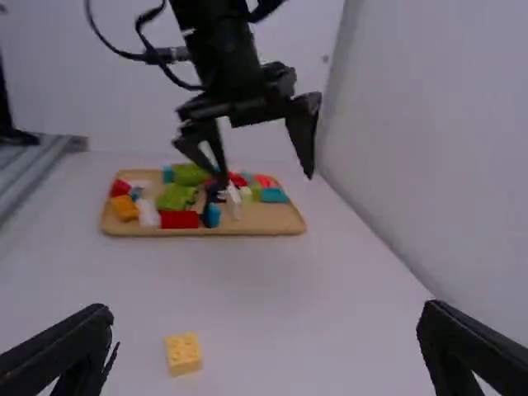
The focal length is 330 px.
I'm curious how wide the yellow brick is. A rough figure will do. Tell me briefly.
The yellow brick has a width of 0.04 m.
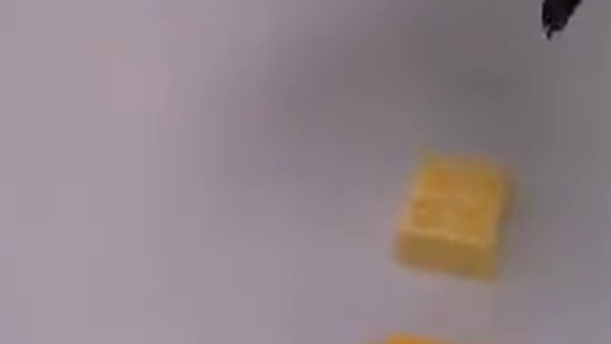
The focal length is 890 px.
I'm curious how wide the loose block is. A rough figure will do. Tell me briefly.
The loose block has a width of 0.03 m.
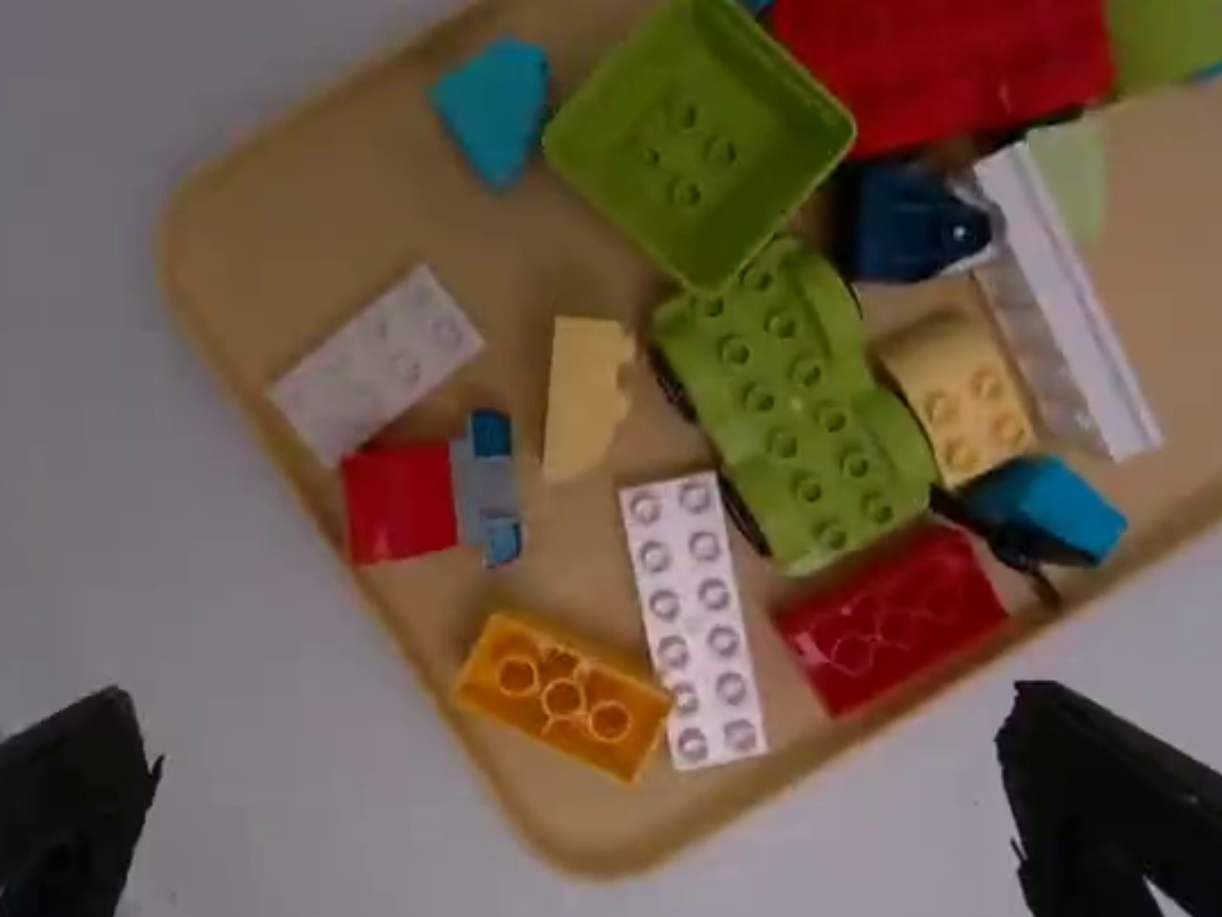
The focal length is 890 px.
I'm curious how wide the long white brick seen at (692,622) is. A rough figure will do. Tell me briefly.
The long white brick seen at (692,622) has a width of 0.03 m.
